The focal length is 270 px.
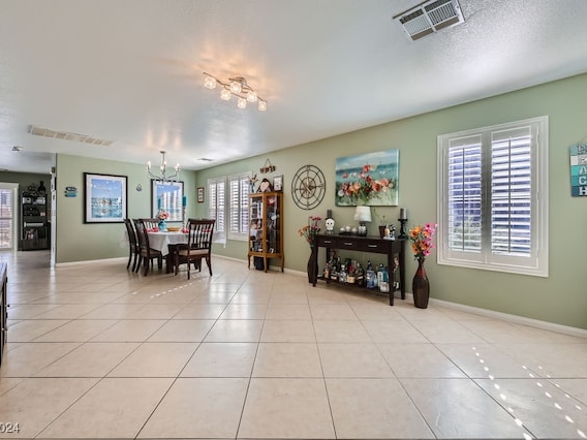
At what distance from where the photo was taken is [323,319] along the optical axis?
2982 mm

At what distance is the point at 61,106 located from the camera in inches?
134

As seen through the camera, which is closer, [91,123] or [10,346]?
[10,346]

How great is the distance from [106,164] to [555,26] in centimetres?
790

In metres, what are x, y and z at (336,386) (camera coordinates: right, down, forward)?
(0.28, 1.10, 1.78)

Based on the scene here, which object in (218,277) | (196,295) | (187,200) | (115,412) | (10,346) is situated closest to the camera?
(115,412)

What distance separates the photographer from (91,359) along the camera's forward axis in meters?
2.08

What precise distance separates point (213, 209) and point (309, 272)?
3.93 metres

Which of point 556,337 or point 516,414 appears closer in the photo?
point 516,414

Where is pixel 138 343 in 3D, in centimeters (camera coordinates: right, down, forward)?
(-136, 109, 236)

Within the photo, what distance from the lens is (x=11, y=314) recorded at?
3.00m

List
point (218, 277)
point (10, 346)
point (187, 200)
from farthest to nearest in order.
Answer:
point (187, 200) → point (218, 277) → point (10, 346)

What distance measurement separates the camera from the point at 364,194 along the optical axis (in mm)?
4213

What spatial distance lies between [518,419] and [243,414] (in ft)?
5.06

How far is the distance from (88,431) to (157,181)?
22.7ft

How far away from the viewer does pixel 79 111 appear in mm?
3543

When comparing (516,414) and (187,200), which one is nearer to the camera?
(516,414)

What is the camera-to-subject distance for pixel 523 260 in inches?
113

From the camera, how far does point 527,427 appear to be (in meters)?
1.47

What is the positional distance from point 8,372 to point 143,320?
1057mm

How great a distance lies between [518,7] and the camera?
179 centimetres

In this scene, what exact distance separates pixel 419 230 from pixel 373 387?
84.7 inches

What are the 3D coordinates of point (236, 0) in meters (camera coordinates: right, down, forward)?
(-0.37, -1.41, 1.72)
